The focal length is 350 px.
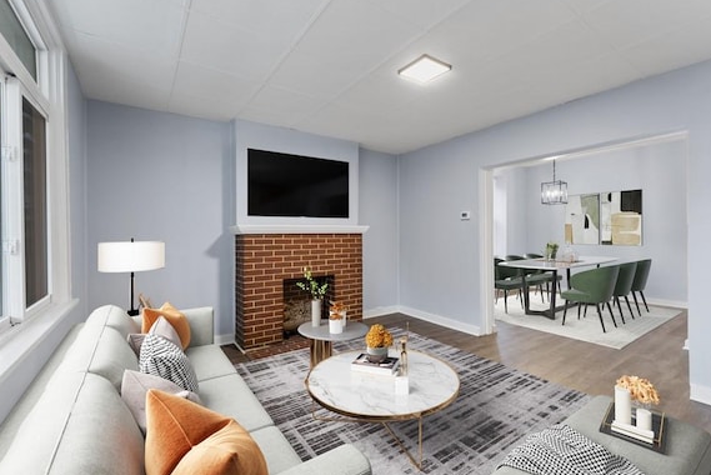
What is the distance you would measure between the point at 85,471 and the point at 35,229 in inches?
73.8

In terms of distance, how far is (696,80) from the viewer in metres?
2.45

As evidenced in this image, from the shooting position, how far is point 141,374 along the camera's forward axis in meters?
1.36

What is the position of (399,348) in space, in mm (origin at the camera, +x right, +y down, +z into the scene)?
(335, 824, 2608)

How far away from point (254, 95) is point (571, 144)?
302cm

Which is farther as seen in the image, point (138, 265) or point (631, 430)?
point (138, 265)

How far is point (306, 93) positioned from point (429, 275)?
9.96ft

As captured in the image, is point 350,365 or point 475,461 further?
point 350,365

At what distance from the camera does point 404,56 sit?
2440mm

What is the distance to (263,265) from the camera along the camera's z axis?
3937mm

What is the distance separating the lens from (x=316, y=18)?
79.0 inches

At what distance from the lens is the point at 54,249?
7.37 ft

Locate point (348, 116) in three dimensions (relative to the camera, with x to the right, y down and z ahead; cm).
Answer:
(-7, -131, 372)

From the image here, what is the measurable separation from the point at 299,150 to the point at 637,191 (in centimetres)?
594

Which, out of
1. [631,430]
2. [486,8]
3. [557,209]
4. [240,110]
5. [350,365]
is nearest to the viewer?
[631,430]

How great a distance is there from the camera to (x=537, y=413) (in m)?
2.40

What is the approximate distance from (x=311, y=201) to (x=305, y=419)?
2.60 m

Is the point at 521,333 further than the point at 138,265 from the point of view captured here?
Yes

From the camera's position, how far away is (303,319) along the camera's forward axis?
448 centimetres

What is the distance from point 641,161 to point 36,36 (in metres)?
7.83

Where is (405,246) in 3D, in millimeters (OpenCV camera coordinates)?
(801, 140, 5428)

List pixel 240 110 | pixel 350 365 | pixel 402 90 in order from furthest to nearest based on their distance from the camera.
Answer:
1. pixel 240 110
2. pixel 402 90
3. pixel 350 365

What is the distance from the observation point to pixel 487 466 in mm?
1899
